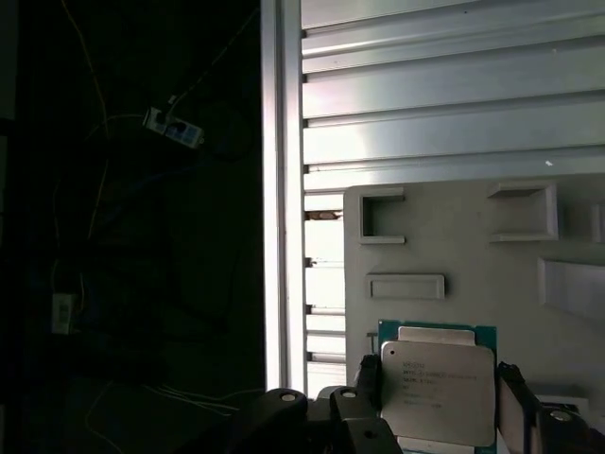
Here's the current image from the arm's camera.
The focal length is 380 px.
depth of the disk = not in the image
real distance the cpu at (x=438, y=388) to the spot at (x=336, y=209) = 188 mm
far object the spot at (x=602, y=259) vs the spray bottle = not visible
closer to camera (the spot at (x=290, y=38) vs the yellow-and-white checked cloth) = no yellow-and-white checked cloth in this image
